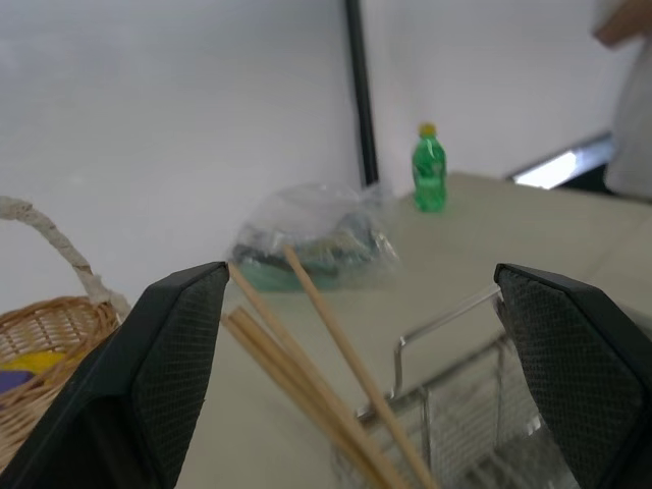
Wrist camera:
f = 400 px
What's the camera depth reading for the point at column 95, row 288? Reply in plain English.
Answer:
Roughly 0.421 metres from the viewpoint.
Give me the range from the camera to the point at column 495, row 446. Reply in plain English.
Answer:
0.284 metres from the camera.
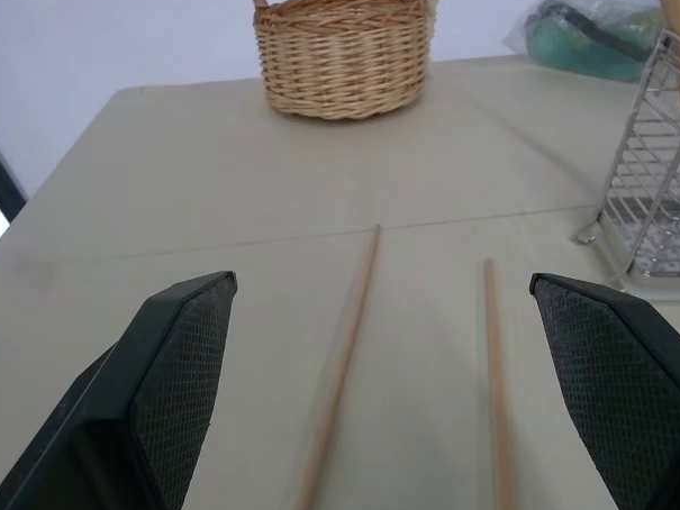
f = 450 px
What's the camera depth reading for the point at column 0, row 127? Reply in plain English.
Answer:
Roughly 0.863 metres from the viewpoint.
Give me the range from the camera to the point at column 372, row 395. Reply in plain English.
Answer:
0.218 metres from the camera.
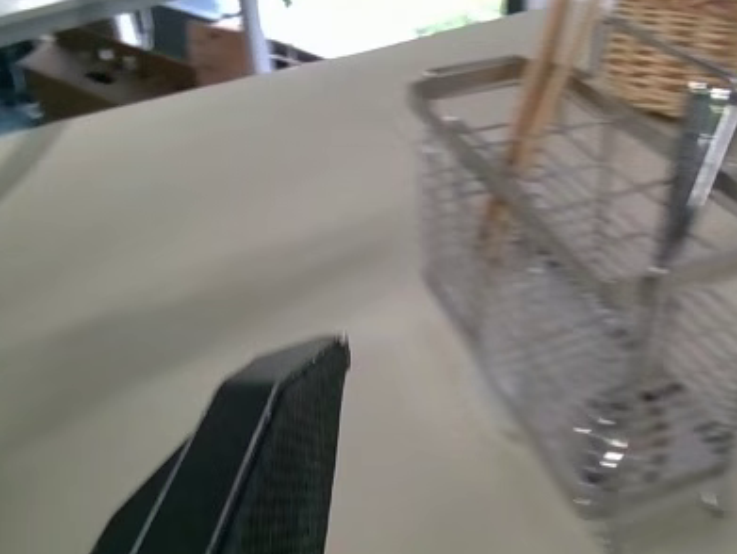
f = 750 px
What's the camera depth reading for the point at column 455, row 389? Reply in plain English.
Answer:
Roughly 0.386 metres from the viewpoint.
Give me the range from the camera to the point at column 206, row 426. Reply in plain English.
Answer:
0.072 metres from the camera.
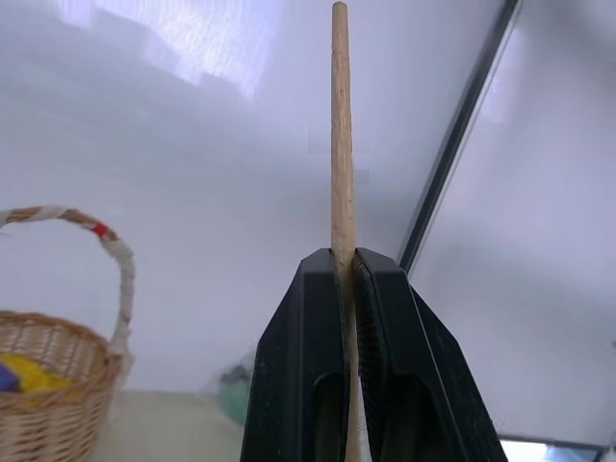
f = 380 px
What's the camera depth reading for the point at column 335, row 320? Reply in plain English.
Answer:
Roughly 0.066 metres from the viewpoint.
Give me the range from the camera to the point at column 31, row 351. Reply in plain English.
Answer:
0.416 metres from the camera.
